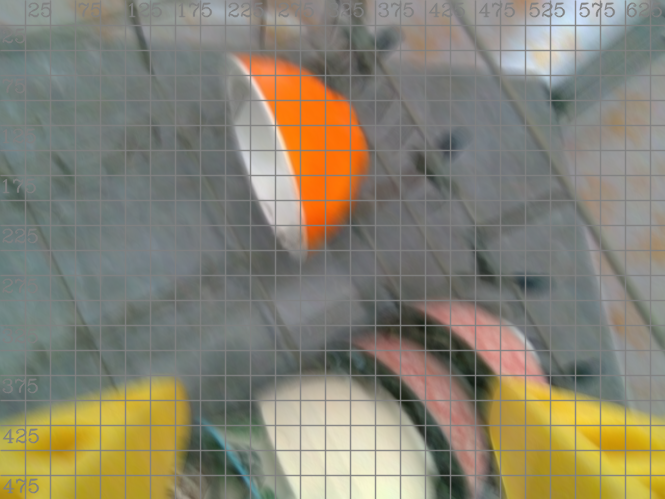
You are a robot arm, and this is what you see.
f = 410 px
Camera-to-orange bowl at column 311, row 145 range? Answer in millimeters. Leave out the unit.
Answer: 198
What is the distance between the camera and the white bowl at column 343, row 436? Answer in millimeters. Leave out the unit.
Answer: 182
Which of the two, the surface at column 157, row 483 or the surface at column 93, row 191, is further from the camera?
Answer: surface at column 93, row 191
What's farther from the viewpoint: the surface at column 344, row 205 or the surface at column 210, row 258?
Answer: surface at column 210, row 258
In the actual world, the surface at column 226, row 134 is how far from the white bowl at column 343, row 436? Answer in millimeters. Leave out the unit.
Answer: 262
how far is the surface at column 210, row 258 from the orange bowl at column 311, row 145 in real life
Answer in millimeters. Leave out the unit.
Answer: 157
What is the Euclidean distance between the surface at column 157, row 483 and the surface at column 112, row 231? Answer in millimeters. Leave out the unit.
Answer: 267
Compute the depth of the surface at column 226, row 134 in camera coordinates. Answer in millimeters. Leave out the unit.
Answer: 344
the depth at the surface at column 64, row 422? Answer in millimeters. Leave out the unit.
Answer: 71
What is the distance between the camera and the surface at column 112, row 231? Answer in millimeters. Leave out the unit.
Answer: 303
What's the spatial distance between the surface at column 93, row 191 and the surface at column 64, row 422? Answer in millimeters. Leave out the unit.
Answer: 282
